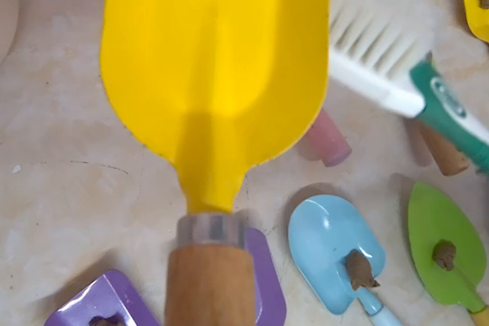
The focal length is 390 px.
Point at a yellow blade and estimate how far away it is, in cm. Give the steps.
Pixel: (214, 40)
Opposite edges: (103, 32), (327, 50)
Apparent size = √((327 - 103)² + (50 - 32)²) = 225 px
Real size ≈ 6.7 cm
Distance from the camera = focal length · real size / apparent size = 390 · 6.7 / 225 = 11.6 cm
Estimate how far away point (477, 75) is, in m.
0.404
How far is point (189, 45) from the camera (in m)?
0.122
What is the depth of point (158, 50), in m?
0.120
